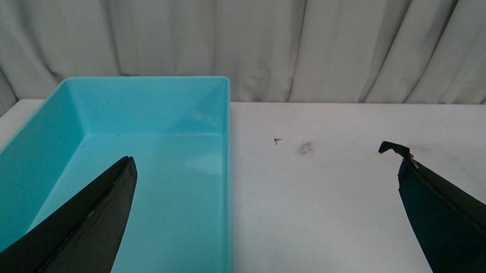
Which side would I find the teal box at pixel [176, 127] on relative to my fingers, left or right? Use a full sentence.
To line up with the teal box at pixel [176, 127], the gripper must shift left.
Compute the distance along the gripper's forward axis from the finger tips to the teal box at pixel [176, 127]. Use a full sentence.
The axial distance from the jaws to the teal box at pixel [176, 127] is 34.0 centimetres.
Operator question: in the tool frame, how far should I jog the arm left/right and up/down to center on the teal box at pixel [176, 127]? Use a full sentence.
To center the teal box at pixel [176, 127] on the tool axis, the gripper moves 9.6 centimetres to the left and 23.8 centimetres down.
